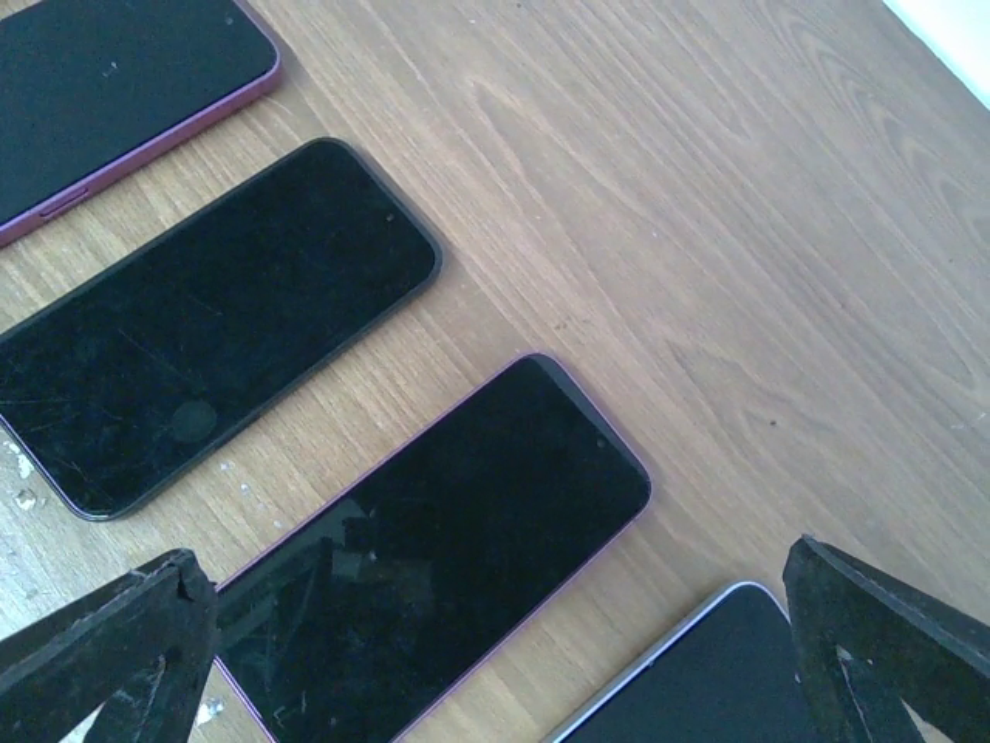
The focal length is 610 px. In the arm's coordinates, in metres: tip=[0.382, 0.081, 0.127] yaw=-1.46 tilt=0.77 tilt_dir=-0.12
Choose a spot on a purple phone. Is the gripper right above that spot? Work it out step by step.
Purple phone: pixel (362, 618)
Where the gripper would land: (431, 567)
Error right in the image: about -0.021 m
Error up in the image: about -0.015 m
Image right, in the arm's axes = (cos(yaw), sin(yaw)) = (cos(-1.46), sin(-1.46)) = (0.111, -0.994)
Image up, in the arm's axes = (-sin(yaw), cos(yaw)) = (0.994, 0.111)
Move = error right * image right + error up * image up = -0.021 * (0.111, -0.994) + (-0.015) * (0.994, 0.111) = (-0.017, 0.019) m
New position = tip + move = (0.382, 0.081) + (-0.017, 0.019) = (0.365, 0.100) m
Length of the move = sqrt((-0.017)^2 + 0.019^2) = 0.025 m
Lined up (within 0.02 m)? 0.025 >= 0.02, so no
